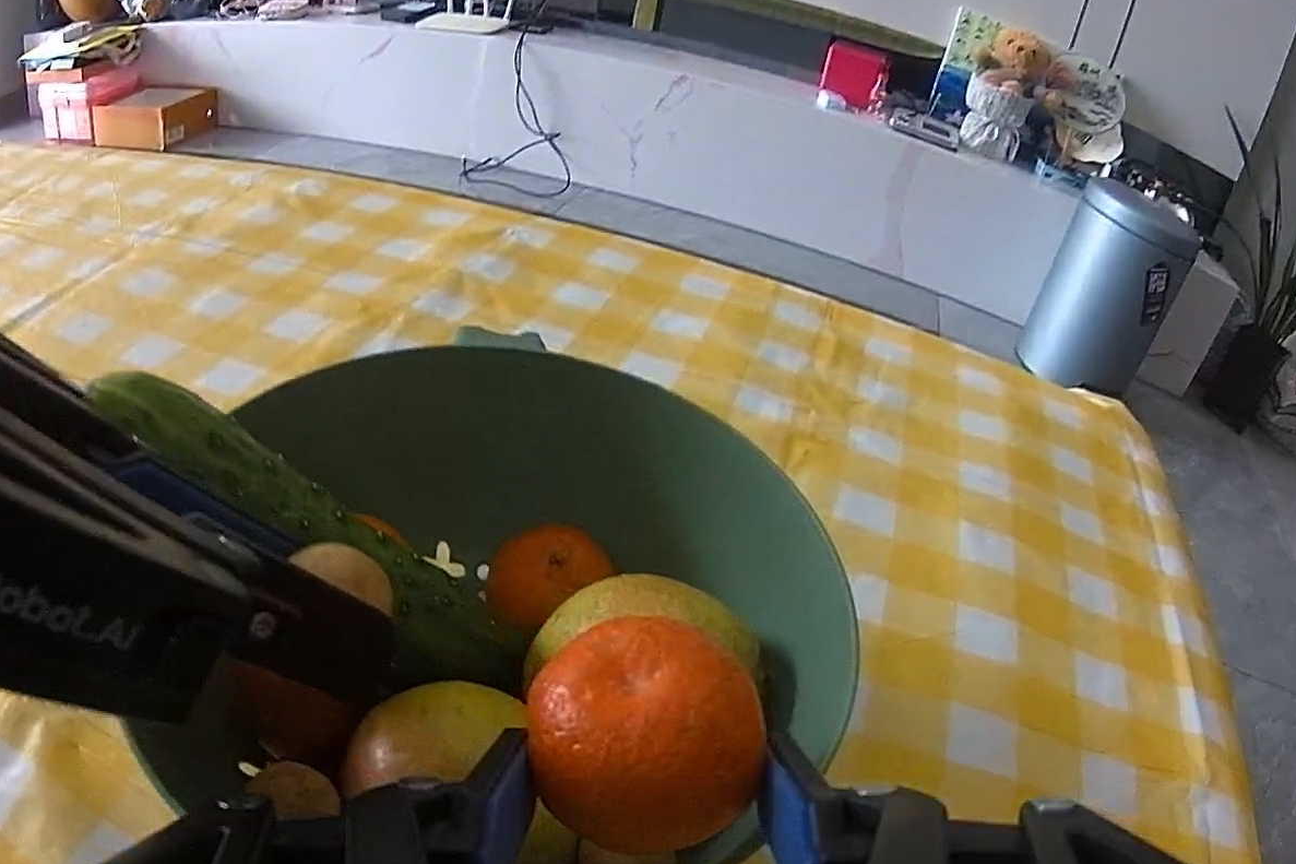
Not the length, the width: how wide is the large orange at (646, 733), in metres?
=> 0.04 m
What is the true 3D distance from the white TV cabinet at (554, 105) to the large orange at (646, 733), in metres?
=> 1.76 m
Which one is more distant from the lens: the metal bin at (1121, 291) or the large orange at (646, 733)?
=> the metal bin
